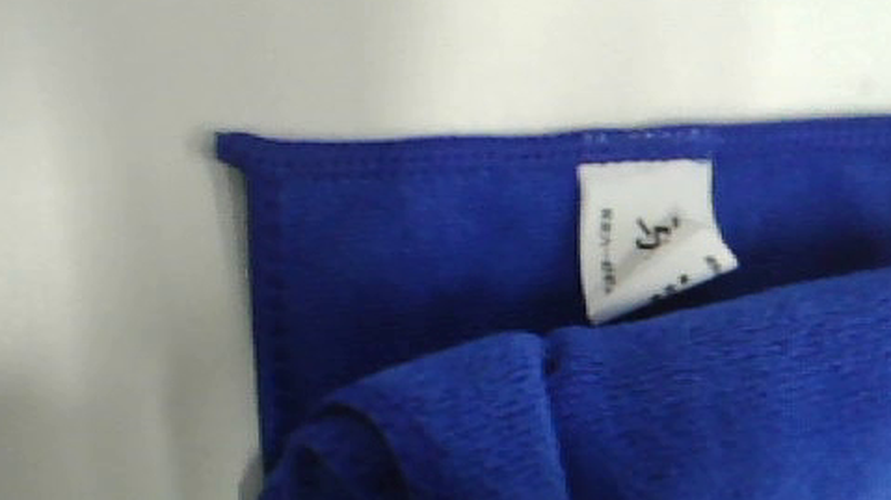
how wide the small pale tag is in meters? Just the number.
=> 0.026
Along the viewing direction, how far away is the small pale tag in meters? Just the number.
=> 0.163
